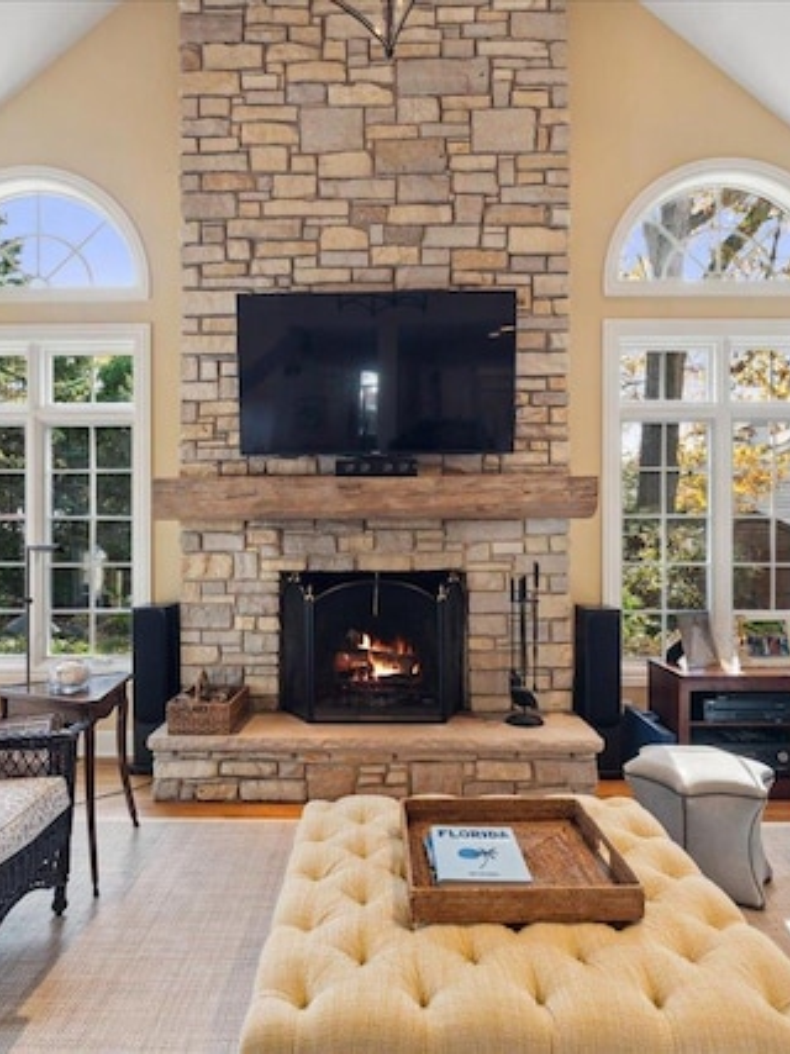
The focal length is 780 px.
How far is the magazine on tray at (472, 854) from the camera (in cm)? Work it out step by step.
Edges: (426, 855), (524, 857)
True size ≈ 25.8 cm
Size in pixels = √((524 − 426)² + (857 − 855)²) = 98 px
Depth = focal length × true size ÷ size in pixels = 780 × 25.8 ÷ 98 = 205.3 cm
